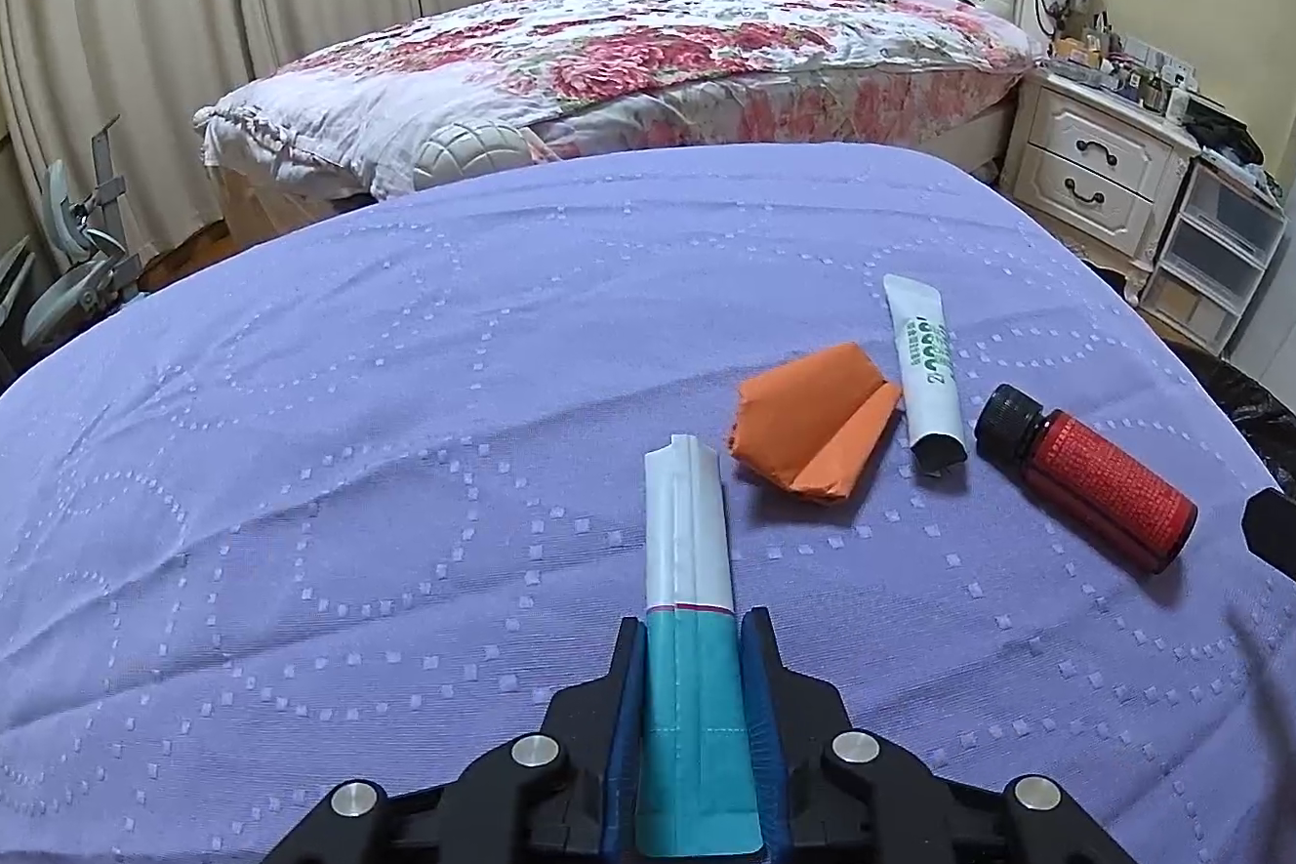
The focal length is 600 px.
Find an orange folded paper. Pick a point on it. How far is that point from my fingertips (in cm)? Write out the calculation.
Where the fingertips would meet: at (691, 643), depth ≈ 13.1 cm
Orange folded paper: at (807, 428), depth ≈ 15.1 cm
Ahead = object depth − fingertip depth = 15.1 − 13.1 = 2.0 cm
Right of the fingertips ≈ 3.0 cm
Down from the fingertips ≈ -5.0 cm
Distance = √(ahead² + right² + down²) = √(2.0² + 3.0² + (-5.0)²) = 6.2 cm
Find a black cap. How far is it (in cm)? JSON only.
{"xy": [1010, 426], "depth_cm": 15.1}
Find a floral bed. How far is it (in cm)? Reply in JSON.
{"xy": [646, 57], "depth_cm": 49.7}
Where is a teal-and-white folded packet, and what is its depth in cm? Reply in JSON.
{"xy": [690, 574], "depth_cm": 12.3}
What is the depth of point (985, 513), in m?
0.148
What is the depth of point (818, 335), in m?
0.194
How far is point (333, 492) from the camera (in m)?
0.153
